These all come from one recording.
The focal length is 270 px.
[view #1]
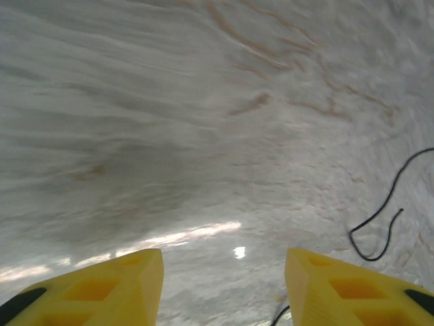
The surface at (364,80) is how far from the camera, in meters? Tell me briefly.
It's about 0.160 meters away.
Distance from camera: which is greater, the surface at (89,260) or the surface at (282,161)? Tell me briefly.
The farther one is the surface at (282,161).
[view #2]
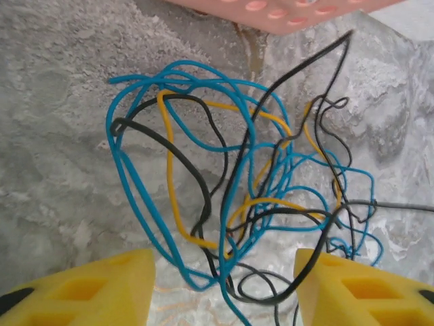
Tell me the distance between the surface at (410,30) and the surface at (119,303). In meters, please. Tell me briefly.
I get 0.310 meters.
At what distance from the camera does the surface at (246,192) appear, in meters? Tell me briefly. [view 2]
It's about 0.146 meters away.
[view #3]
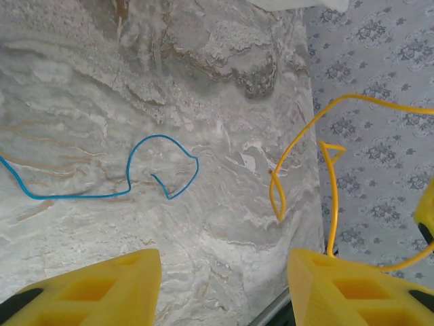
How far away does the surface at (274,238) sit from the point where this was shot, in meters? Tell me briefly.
Somewhere near 0.386 meters.
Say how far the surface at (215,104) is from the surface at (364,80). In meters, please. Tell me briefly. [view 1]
0.098 meters or so.
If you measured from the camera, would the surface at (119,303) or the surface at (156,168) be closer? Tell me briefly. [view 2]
The nearer one is the surface at (119,303).
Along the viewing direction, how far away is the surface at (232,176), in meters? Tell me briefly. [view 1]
Roughly 0.135 meters from the viewpoint.
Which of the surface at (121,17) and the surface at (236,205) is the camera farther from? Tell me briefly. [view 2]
I think the surface at (236,205).
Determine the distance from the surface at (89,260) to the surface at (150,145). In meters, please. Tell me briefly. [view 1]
I'd say 0.057 meters.
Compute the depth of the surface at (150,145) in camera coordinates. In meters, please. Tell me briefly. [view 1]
It's roughly 0.117 meters from the lens.
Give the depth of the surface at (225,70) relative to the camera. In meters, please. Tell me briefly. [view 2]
Its depth is about 0.134 meters.
